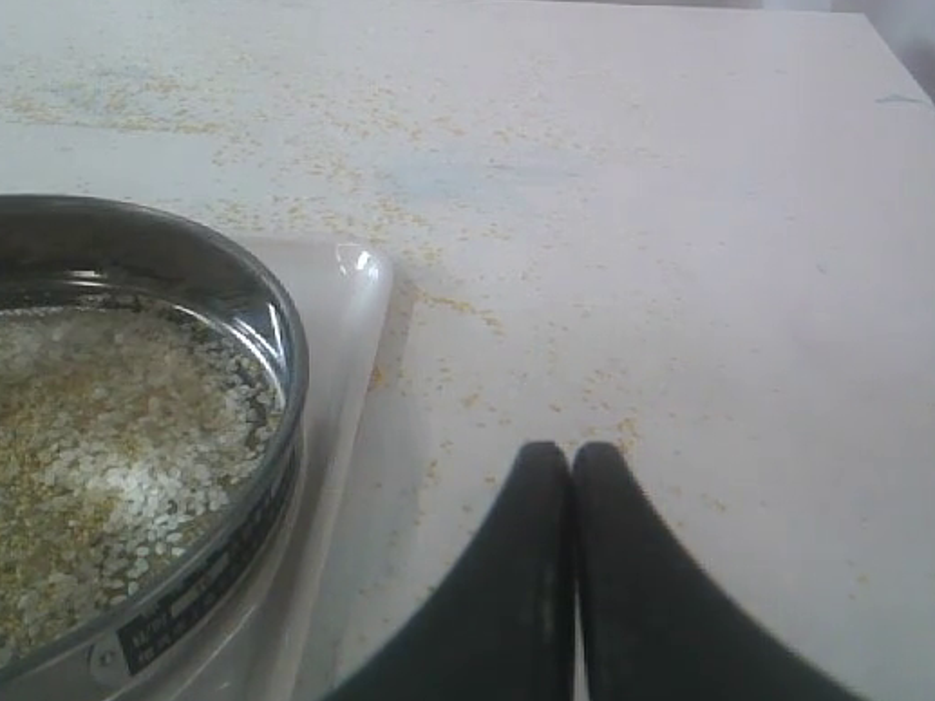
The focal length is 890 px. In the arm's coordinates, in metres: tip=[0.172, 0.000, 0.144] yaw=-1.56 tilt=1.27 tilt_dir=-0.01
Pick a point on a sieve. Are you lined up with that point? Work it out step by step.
Sieve: pixel (51, 250)
Where the gripper would land if it went straight down: below the image
Offset right in the image: about -0.187 m
Offset up in the image: about 0.210 m
Image right, in the arm's axes = (cos(yaw), sin(yaw)) = (cos(-1.56), sin(-1.56)) = (0.011, -1.000)
Image up, in the arm's axes = (-sin(yaw), cos(yaw)) = (1.000, 0.011)
Move = offset right * image right + offset up * image up = -0.187 * (0.011, -1.000) + 0.210 * (1.000, 0.011) = (0.208, 0.189) m
New position = tip + move = (0.172, 0.000) + (0.208, 0.189) = (0.380, 0.189) m
Distance to move = sqrt(0.208^2 + 0.189^2) = 0.281 m
Lined up (within 0.02 m)? 0.281 >= 0.02, so no
